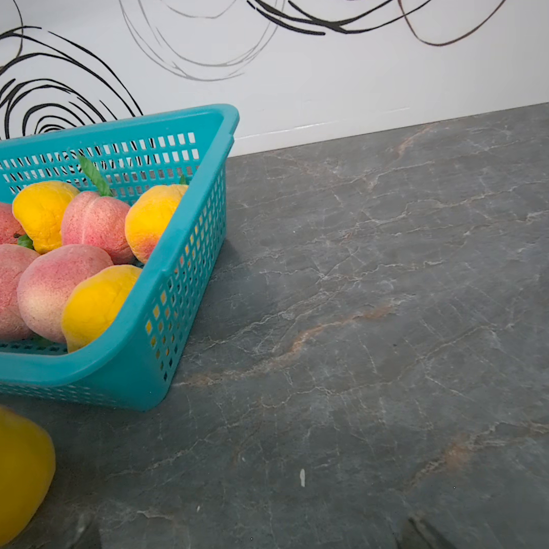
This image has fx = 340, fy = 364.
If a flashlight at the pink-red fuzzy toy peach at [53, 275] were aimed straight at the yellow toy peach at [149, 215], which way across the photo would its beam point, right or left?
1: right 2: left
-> 1
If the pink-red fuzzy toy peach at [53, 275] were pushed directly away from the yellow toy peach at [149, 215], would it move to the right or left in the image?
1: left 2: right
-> 1
